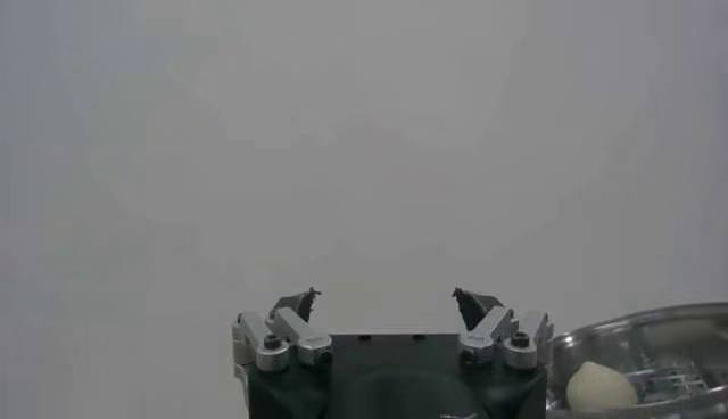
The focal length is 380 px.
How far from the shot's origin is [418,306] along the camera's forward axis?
0.633 m

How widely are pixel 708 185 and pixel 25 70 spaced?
3.841ft

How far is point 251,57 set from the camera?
61.4 cm

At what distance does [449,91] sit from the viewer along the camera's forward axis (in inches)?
24.76

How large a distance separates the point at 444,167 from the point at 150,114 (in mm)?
493

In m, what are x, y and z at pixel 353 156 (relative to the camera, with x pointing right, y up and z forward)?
(-0.021, 0.091, 0.625)

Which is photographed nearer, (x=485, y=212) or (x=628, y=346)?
(x=628, y=346)

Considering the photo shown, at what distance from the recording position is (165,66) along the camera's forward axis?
608mm

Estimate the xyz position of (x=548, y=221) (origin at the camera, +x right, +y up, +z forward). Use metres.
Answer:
(0.315, -0.018, 0.642)

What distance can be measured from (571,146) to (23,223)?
36.51 inches

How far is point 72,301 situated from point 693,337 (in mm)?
896

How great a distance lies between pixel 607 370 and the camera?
0.460 m

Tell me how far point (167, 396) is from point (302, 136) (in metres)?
0.488

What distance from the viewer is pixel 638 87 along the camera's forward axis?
0.632m

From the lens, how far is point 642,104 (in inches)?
24.91

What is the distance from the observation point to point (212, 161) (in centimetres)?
61.4

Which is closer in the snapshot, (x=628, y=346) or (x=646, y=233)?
(x=628, y=346)

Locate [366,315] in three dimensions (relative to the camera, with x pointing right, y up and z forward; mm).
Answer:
(2, -176, 630)

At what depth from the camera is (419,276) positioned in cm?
63.3

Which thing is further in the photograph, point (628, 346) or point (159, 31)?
point (159, 31)

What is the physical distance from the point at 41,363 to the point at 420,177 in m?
0.702
